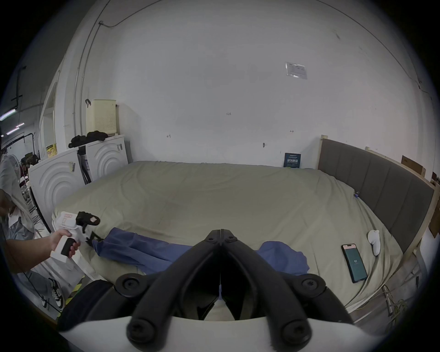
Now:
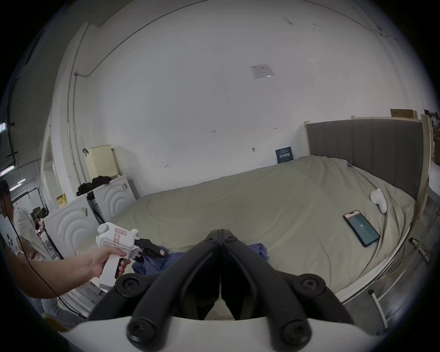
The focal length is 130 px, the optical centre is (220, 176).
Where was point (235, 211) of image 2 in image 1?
[235, 207]
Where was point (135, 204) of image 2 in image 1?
[126, 169]
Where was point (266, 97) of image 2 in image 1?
[293, 98]
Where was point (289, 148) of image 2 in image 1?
[299, 155]
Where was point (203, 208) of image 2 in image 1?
[199, 193]
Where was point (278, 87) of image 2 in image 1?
[308, 92]
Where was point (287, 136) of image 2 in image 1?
[300, 143]
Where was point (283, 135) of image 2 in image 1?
[297, 140]
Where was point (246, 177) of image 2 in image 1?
[250, 171]
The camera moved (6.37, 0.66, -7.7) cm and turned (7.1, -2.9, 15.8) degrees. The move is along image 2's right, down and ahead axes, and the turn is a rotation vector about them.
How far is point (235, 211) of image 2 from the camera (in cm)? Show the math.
Same point in image 1: (235, 207)
Lens distortion: small
Corrected for the turn = (235, 207) rotated by (-7.1, 2.9, -15.8) degrees = (253, 218)
Shift in x = 253 - 235 = 18 px
Pixels from centre = 253 - 220 = 33 px
Depth = (focal length * move right - pixels from centre * move ahead) / shift = (130 * 6.37 - 33 * (-7.7)) / 18 = (828.1 - (-254.1)) / 18 = 1082.2 / 18 = 60.1 cm
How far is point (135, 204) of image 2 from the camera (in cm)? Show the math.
Same point in image 1: (126, 169)
Lens distortion: too large to triangulate
Depth ~ 115.3 cm
